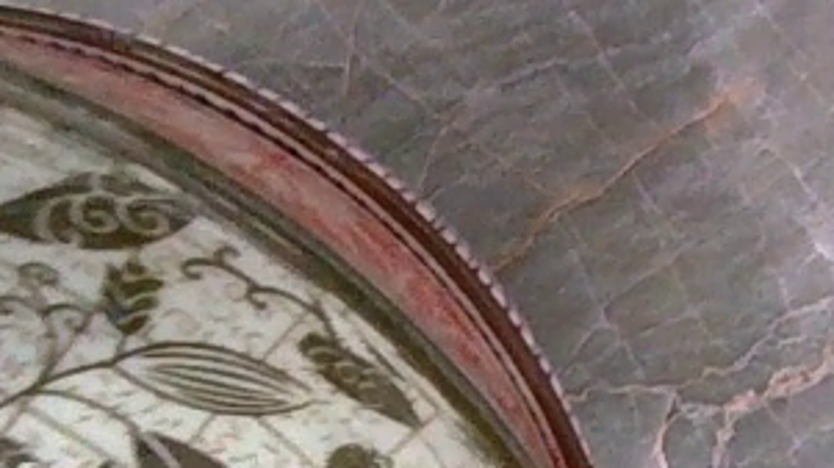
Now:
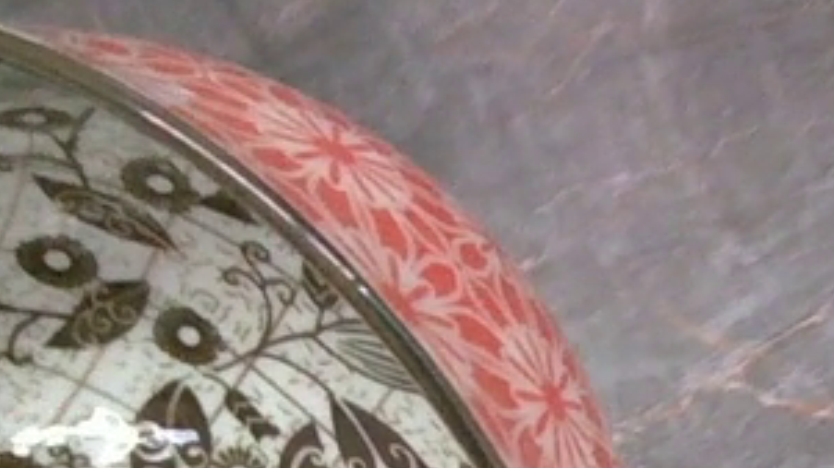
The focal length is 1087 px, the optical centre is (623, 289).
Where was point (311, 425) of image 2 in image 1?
moved
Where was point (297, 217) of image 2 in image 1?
moved
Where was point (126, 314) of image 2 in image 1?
moved
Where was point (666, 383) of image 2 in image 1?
out of view
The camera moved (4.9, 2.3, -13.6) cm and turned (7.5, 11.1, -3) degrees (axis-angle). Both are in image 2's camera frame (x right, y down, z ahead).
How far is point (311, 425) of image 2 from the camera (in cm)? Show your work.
In image 1: it moved, so can't triangulate
Depth by eye ≈ 13.5 cm
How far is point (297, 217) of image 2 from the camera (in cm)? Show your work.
In image 1: it moved, so can't triangulate
Depth by eye ≈ 7.5 cm
